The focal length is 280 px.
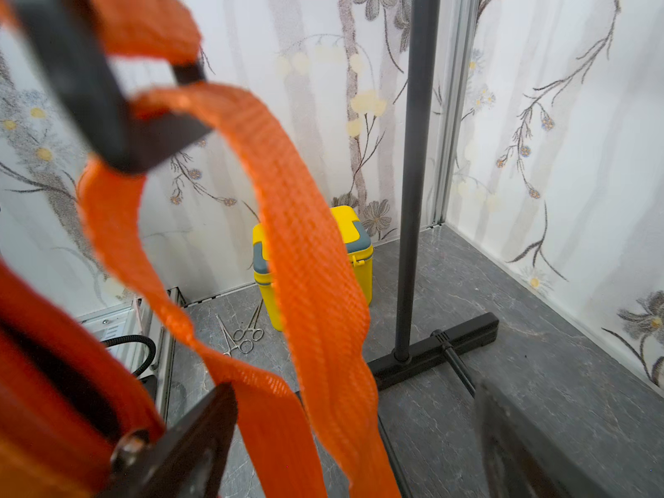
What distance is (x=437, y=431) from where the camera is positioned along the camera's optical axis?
0.405 meters

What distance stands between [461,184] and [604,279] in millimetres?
372

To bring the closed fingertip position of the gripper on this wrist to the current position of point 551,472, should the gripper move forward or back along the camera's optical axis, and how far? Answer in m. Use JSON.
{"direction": "back", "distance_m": 0.037}

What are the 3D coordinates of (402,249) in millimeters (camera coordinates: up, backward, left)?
(0, -328, -85)

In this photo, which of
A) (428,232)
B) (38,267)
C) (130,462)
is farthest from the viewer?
(428,232)

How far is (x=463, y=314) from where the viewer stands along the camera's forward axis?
22.08 inches

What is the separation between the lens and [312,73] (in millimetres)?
562

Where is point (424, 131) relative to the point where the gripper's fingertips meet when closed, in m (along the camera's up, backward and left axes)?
(0.147, -0.151, -0.079)

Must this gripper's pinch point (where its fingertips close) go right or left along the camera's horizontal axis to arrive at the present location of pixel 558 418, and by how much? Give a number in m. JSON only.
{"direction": "right", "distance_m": 0.330}

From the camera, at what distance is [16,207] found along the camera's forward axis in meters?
0.528

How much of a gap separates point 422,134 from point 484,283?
0.487 m

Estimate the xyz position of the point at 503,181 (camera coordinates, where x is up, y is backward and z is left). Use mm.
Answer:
(146, -621, -396)

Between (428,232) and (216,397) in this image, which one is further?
(428,232)

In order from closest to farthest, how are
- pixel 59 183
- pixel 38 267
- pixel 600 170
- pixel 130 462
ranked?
pixel 130 462
pixel 600 170
pixel 59 183
pixel 38 267

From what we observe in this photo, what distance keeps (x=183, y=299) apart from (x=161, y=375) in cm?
22.2

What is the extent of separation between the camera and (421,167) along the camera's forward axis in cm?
26.5

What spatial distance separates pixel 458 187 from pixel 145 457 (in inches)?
32.62

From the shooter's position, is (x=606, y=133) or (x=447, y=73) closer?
(x=606, y=133)

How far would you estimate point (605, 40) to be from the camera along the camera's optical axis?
1.287 feet

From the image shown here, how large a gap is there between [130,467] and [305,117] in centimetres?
61.6

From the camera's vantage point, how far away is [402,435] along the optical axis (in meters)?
0.406

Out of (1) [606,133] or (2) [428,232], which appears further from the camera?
(2) [428,232]

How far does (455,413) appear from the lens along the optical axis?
1.380ft

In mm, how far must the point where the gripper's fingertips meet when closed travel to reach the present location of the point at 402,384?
414

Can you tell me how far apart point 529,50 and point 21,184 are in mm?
938

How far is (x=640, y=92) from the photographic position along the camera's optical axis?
14.63 inches

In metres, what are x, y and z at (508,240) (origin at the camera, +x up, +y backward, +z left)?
(0.019, -0.649, -0.425)
